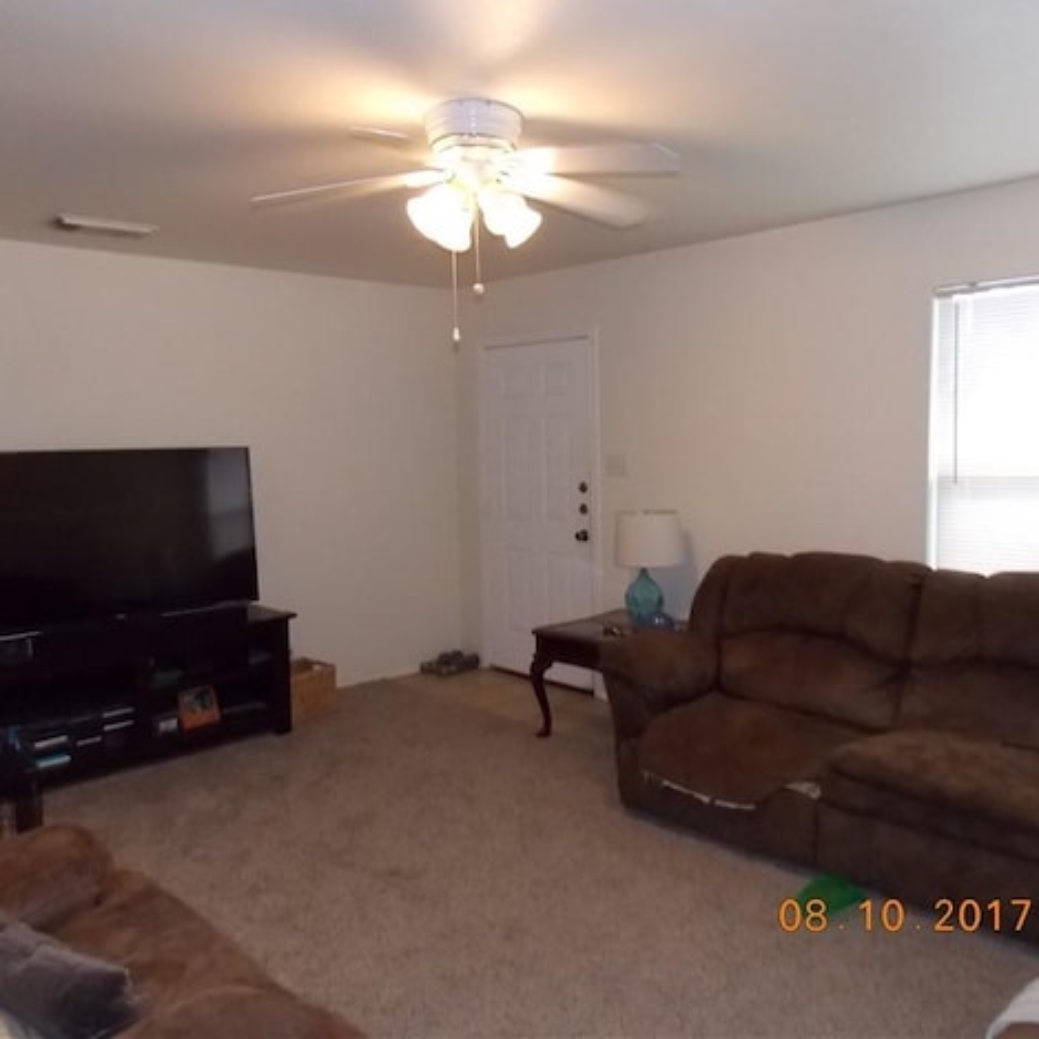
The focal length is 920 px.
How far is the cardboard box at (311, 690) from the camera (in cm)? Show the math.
Endpoints: (303, 657), (302, 723)
Real span ≈ 35.5 cm
Span in the image = √((303 − 302)² + (723 − 657)²) = 66 px
Distance from the camera = focal length × real span ÷ span in the image = 920 × 35.5 ÷ 66 = 494.8 cm
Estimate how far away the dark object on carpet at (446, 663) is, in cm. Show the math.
Endpoints: (418, 671), (480, 657)
Real span ≈ 40.4 cm
Span in the image = √((480 − 418)² + (671 − 657)²) = 64 px
Distance from the camera = focal length × real span ÷ span in the image = 920 × 40.4 ÷ 64 = 580.8 cm
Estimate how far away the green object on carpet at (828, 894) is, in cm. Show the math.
Endpoints: (798, 891), (864, 901)
Real span ≈ 21.2 cm
Span in the image = √((864 − 798)² + (901 − 891)²) = 67 px
Distance from the camera = focal length × real span ÷ span in the image = 920 × 21.2 ÷ 67 = 291.1 cm
